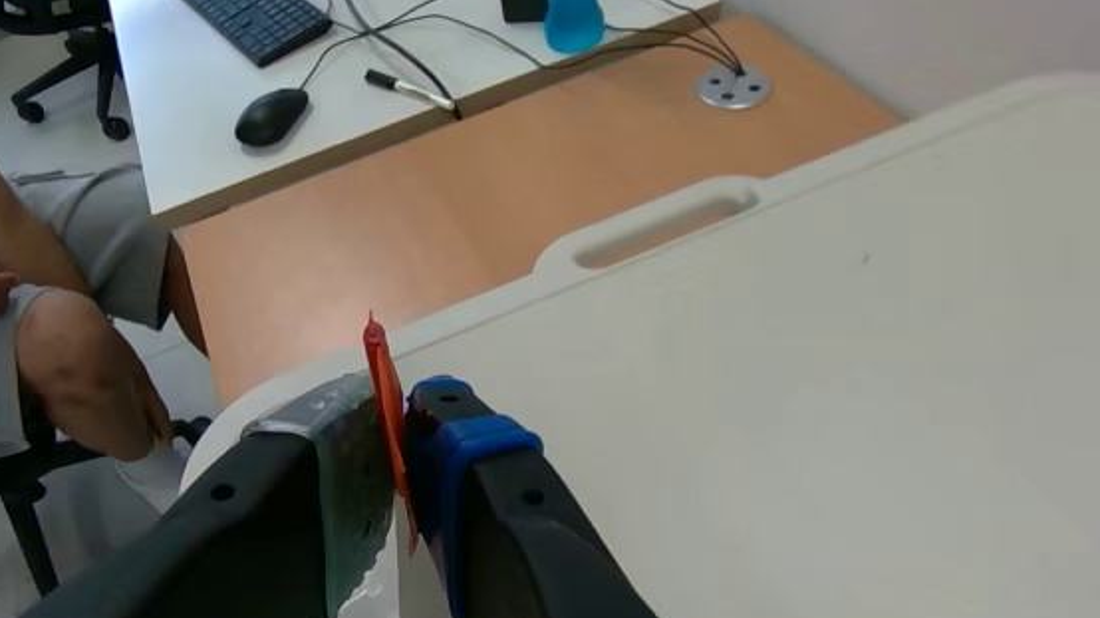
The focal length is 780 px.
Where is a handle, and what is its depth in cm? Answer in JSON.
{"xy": [727, 195], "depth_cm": 41.4}
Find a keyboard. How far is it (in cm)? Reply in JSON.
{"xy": [247, 4], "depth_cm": 102.0}
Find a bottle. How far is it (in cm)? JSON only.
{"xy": [572, 24], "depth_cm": 84.9}
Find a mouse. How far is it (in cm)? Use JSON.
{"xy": [269, 120], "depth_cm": 84.1}
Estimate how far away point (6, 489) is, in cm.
129.8
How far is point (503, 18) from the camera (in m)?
0.917
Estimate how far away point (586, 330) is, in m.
0.361
